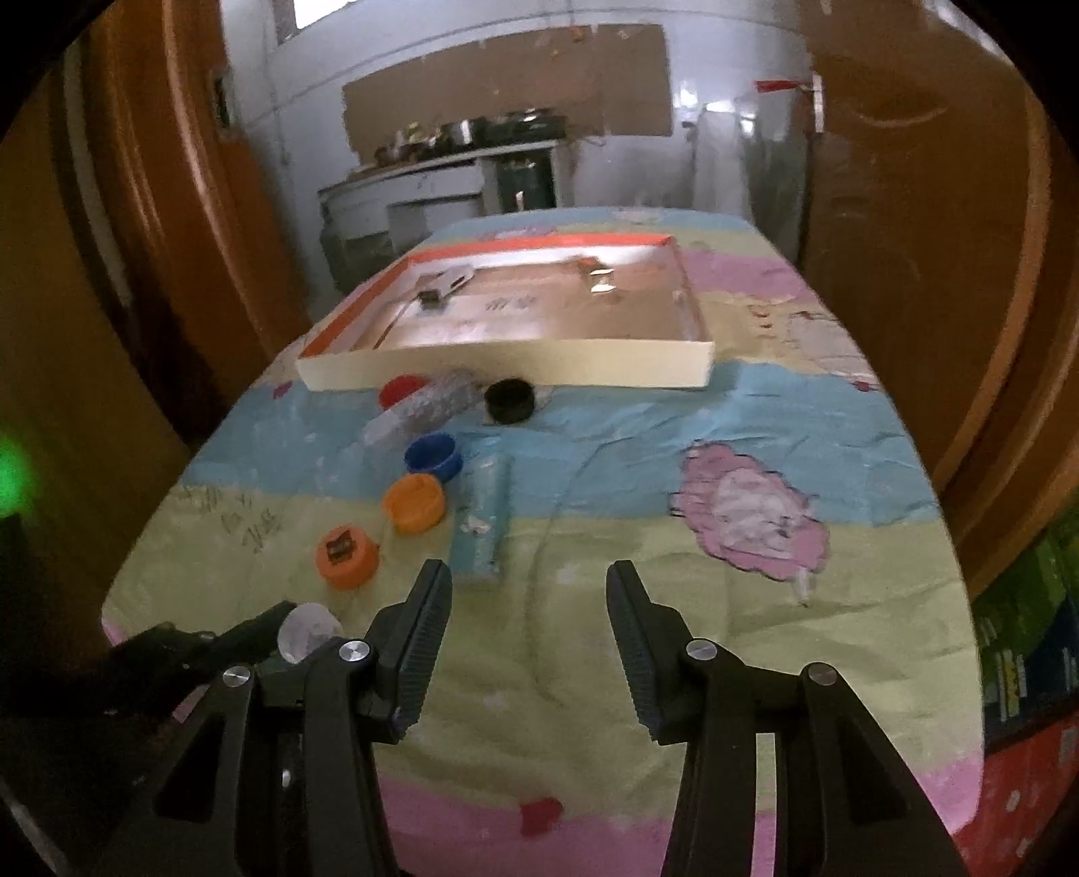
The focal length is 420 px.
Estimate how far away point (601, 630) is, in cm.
15.0
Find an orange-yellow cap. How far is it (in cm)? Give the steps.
Pixel: (413, 500)
Edge pixels: (390, 520), (441, 485)
Apparent size = √((441 − 390)² + (520 − 485)²) = 62 px
Actual size ≈ 3.1 cm
Distance = focal length × actual size ÷ apparent size = 420 × 3.1 ÷ 62 = 21.0 cm
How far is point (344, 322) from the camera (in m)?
0.340
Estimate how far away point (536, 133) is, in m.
1.294
